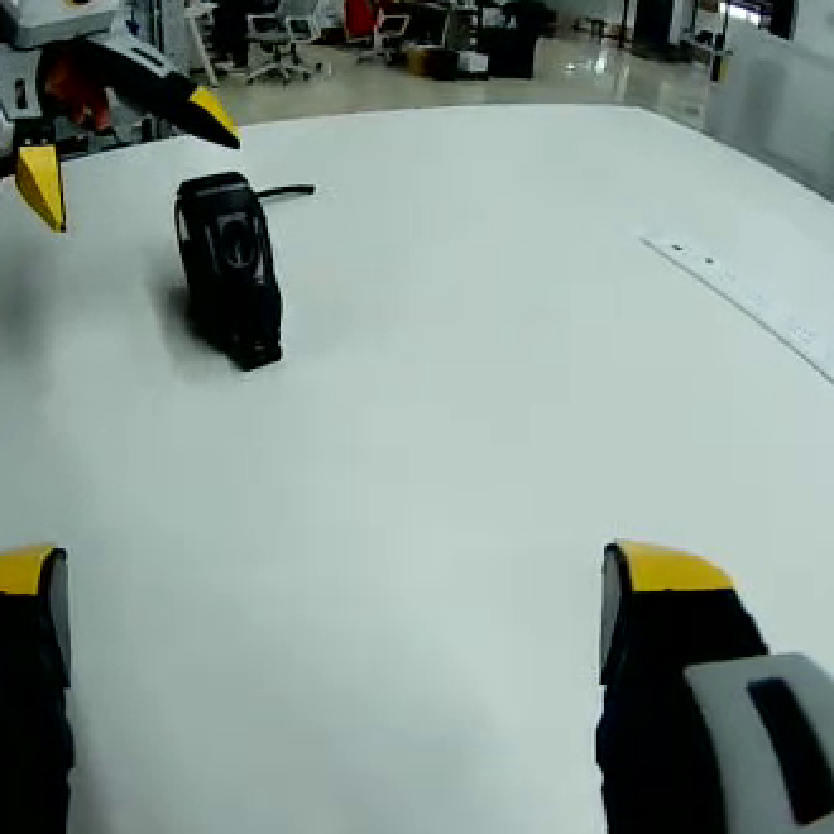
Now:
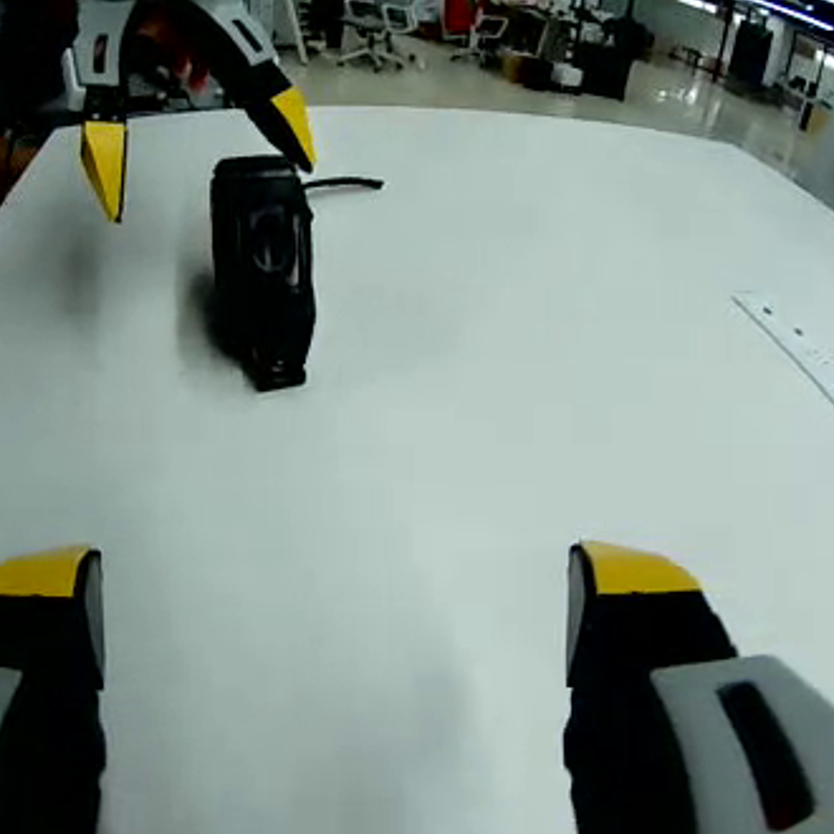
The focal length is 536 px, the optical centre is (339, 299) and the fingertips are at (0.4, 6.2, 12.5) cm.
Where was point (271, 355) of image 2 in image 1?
[252, 336]
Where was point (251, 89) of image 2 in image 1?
[168, 99]
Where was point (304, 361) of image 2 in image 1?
[278, 341]
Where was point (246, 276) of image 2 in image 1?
[218, 275]
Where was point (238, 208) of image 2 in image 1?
[205, 218]
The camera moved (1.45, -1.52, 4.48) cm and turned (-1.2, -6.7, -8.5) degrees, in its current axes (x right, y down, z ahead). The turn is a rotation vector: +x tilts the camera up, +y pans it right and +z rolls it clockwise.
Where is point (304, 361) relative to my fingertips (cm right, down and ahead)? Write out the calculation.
In image 1: (278, 341)
Lens distortion: small
Without the rotation = (278, 341) rotated by (1.2, 6.7, 8.5) degrees = (336, 325)
Parallax in y = 325 − 361 = -36 px
Pixels from centre = 325 − 299 = 26 px
Depth = (focal length × move down − pixels from centre × move ahead) / parallax = (536 × (-1.52) − 26 × 4.48) / (-36) = (-814.72 − 116.48) / (-36) = -931.2 / (-36) = 25.9 cm
Right of the camera = (x − centre x) × depth / focal length = (304 − 339) × 25.9 / 536 = -1.7 cm
Down from the camera = (y − centre y) × depth / focal length = (361 − 299) × 25.9 / 536 = 3.0 cm
Offset = (right, down, depth) − fingertips = (-1.7, 3.0, 25.9) − (0.4, 6.2, 12.5) = (-2.1, -3.2, 13.4) cm
If I closed now, would that point be between the fingertips? no
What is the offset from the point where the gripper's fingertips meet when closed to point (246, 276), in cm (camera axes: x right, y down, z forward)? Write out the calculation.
In image 1: (218, 275)
Lens distortion: small
Without the rotation = (218, 275) rotated by (1.2, 6.7, 8.5) degrees = (288, 252)
Parallax in x = 288 − 246 = 42 px
Pixels from centre = 288 − 339 = -51 px
Depth = (focal length × move right − pixels from centre × move ahead) / parallax = (536 × 1.45 − (-51) × 4.48) / 42 = (777.2 − (-228.48)) / 42 = 1005.68 / 42 = 23.9 cm
Right of the camera = (x − centre x) × depth / focal length = (246 − 339) × 23.9 / 536 = -4.1 cm
Down from the camera = (y − centre y) × depth / focal length = (276 − 299) × 23.9 / 536 = -1.0 cm
Offset = (right, down, depth) − fingertips = (-4.1, -1.0, 23.9) − (0.4, 6.2, 12.5) = (-4.5, -7.2, 11.4) cm
If I closed now, would that point be between the fingertips? no
